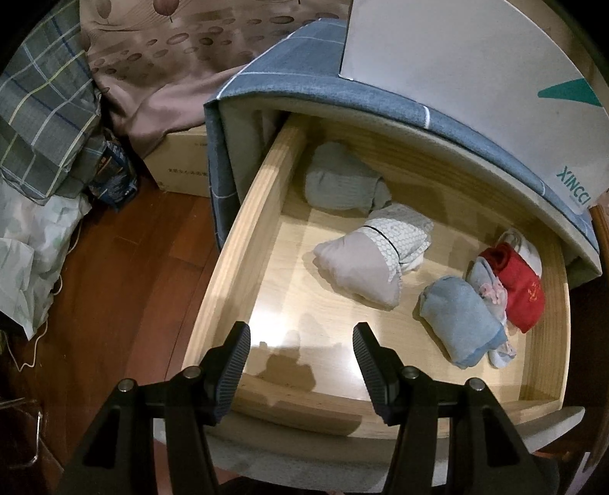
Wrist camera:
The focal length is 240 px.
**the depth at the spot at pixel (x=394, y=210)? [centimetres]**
21.9

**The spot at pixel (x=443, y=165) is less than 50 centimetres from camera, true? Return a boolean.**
True

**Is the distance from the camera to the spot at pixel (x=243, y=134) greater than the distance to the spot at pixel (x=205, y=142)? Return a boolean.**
False

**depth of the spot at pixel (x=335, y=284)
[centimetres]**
22.7

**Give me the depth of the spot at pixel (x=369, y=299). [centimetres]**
20.4

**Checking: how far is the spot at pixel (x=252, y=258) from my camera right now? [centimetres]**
17.8

